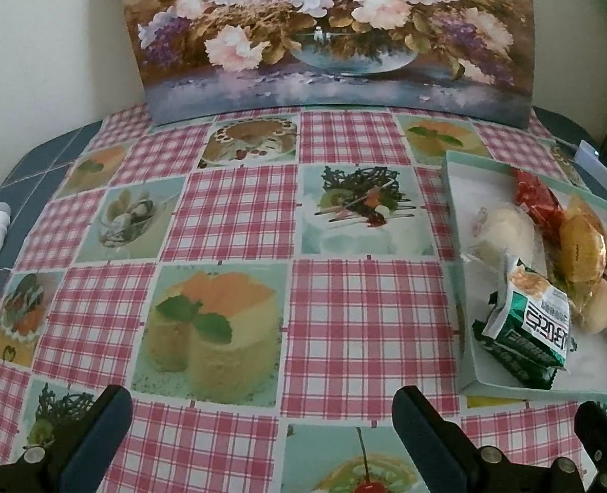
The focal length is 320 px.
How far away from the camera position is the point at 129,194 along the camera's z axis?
1.096ft

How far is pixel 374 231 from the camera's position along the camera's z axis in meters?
0.269

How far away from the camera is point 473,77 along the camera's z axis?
356 mm

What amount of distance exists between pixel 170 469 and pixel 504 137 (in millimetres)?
529

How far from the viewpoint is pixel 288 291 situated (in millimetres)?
236

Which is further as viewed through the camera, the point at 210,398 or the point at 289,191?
the point at 289,191

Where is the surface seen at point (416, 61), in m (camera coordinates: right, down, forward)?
(0.160, -0.257, 0.360)

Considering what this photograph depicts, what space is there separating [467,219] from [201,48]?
39.3 centimetres

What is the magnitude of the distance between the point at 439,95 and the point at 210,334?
423 millimetres

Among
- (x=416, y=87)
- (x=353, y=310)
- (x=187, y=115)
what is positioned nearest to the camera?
(x=353, y=310)

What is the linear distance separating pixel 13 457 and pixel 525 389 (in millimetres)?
419

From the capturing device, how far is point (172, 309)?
23.3 centimetres

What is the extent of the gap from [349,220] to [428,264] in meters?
0.079

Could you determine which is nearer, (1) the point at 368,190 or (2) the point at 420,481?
(2) the point at 420,481

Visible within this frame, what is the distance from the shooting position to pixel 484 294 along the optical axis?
0.720ft

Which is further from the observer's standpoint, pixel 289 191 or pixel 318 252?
pixel 289 191

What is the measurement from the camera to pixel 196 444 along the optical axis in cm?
16.6

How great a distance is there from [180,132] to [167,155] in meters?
0.057

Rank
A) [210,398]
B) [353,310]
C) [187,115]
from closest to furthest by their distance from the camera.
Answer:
[210,398] → [353,310] → [187,115]

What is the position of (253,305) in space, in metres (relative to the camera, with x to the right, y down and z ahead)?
(-0.037, 0.044, 0.230)

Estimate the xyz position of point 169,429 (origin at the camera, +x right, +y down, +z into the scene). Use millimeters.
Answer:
(-89, 122, 172)

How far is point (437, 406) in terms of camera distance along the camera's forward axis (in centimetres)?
17.5

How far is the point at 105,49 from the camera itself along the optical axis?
419 mm
